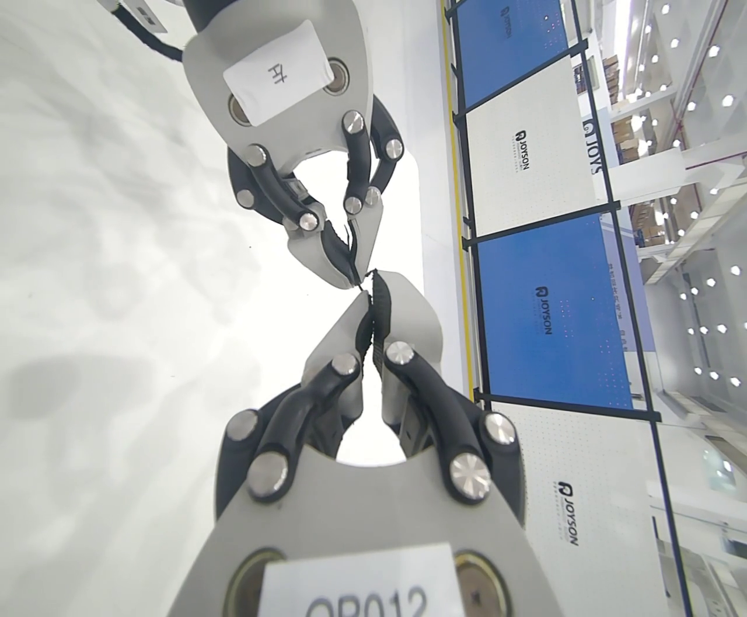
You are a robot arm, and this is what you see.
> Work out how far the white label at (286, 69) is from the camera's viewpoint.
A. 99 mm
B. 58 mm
A
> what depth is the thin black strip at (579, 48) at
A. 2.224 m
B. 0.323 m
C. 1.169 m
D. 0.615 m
A
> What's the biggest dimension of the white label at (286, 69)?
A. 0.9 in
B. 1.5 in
B
